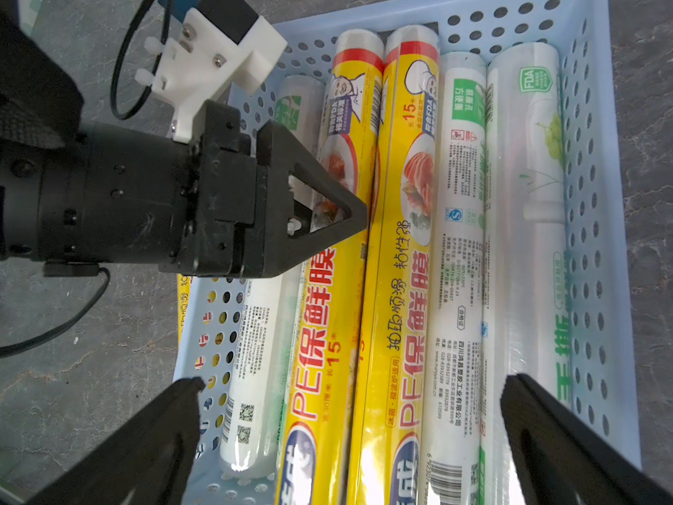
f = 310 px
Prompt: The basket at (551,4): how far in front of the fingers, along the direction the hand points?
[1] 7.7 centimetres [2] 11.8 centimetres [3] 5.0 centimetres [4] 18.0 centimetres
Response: [4] 18.0 centimetres

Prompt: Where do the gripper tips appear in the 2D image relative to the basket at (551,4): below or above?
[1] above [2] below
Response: [2] below

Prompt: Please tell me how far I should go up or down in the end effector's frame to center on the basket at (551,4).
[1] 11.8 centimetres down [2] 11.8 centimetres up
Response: [2] 11.8 centimetres up

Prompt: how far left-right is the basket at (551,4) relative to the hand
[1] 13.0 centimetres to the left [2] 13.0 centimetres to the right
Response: [2] 13.0 centimetres to the right

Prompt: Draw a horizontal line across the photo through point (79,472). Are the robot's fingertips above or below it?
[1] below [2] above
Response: [2] above

